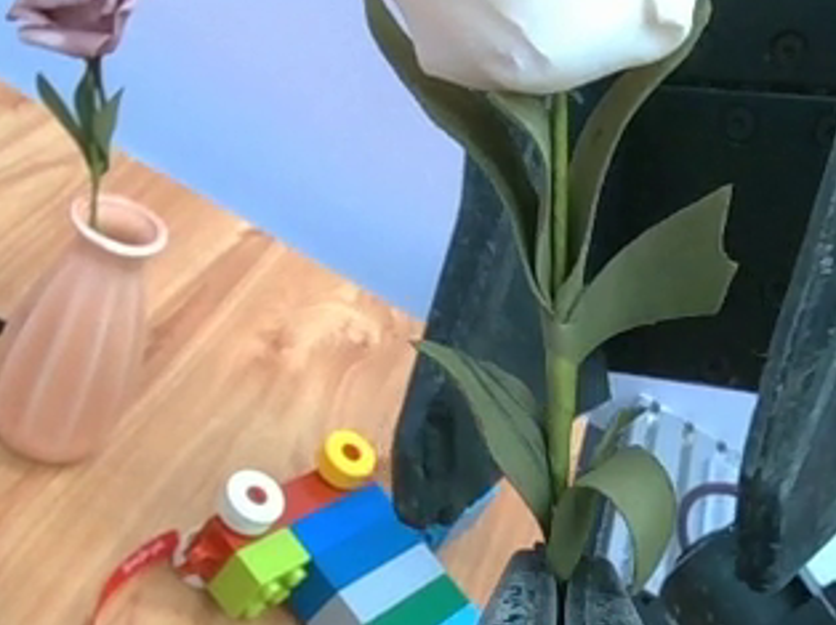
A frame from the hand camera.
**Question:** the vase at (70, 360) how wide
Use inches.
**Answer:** About 2.1 inches

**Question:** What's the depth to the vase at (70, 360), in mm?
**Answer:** About 492 millimetres

